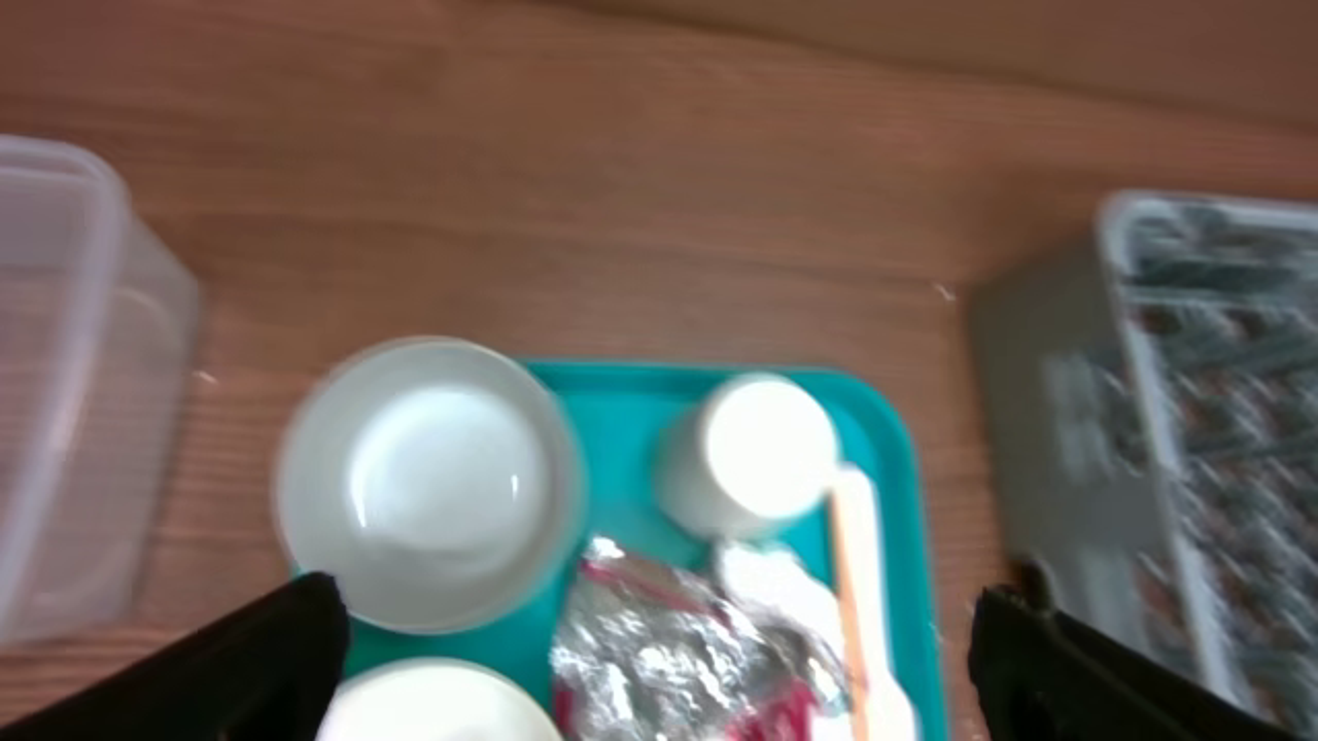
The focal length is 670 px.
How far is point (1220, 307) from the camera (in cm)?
40.7
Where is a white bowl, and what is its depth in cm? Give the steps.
Pixel: (431, 478)
Opposite edges: (325, 381), (537, 594)
Apparent size = √((537 - 325)² + (594 - 381)²) = 301 px
Actual size ≈ 13.0 cm
Distance = focal length · actual size / apparent size = 670 · 13.0 / 301 = 28.9 cm
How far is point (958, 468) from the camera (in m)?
0.380
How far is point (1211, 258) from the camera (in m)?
0.360
